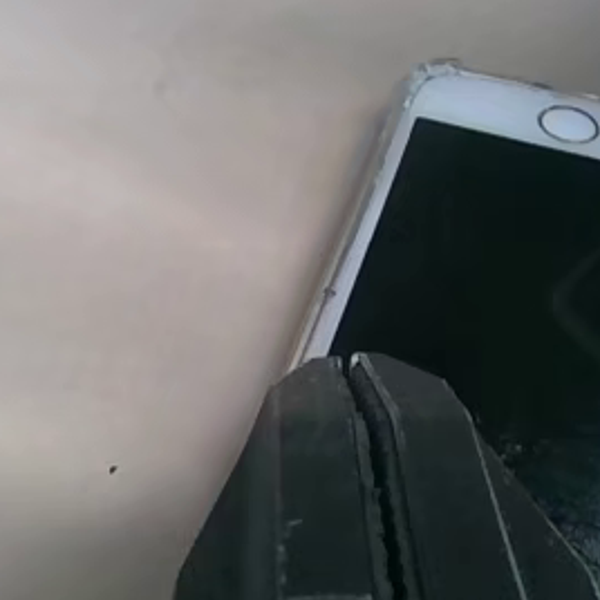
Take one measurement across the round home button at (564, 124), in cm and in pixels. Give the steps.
True span ~ 1.0 cm
Edges: (540, 124), (596, 124)
Apparent span = 596 - 540 = 56 px
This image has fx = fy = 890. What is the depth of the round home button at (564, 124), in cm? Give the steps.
Depth = focal length * true span / apparent span = 890 * 1.0 / 56 = 15.9 cm
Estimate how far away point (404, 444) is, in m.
0.073
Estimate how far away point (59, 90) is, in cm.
15.6
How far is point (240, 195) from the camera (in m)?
0.142
